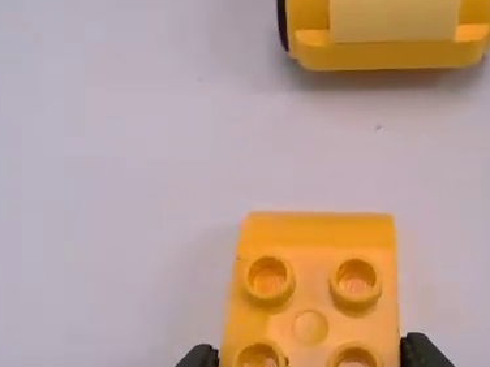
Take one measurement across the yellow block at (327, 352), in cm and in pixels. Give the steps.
Real size ≈ 3.0 cm
Edge pixels: (222, 352), (398, 352)
Apparent size = 398 − 222 = 176 px
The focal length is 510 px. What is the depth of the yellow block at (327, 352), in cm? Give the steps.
Depth = focal length × real size ÷ apparent size = 510 × 3.0 ÷ 176 = 8.7 cm
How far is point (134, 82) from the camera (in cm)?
15.8
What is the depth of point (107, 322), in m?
0.116
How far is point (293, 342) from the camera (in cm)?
8.7
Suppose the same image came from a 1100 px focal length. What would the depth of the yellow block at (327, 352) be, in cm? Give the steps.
Depth = focal length × real size ÷ apparent size = 1100 × 3.0 ÷ 176 = 18.8 cm
